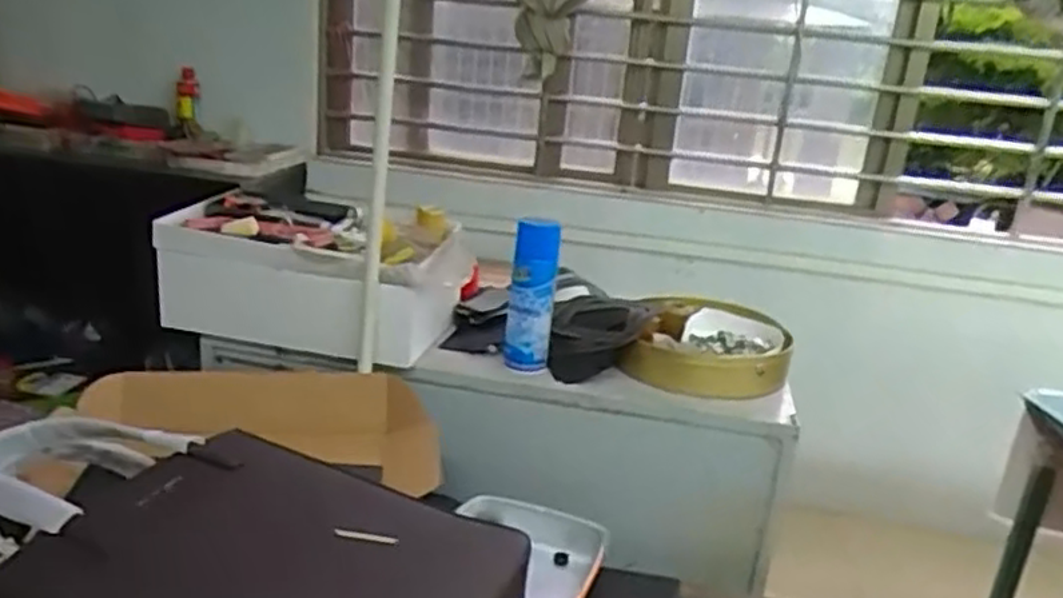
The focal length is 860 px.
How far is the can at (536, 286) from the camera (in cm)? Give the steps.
Edge pixels: (541, 219), (522, 372)
Actual size: about 22.5 cm
Apparent size = sqrt((541 - 522)^2 + (372 - 219)^2) = 154 px
Distance from the camera = focal length * actual size / apparent size = 860 * 22.5 / 154 = 125.6 cm
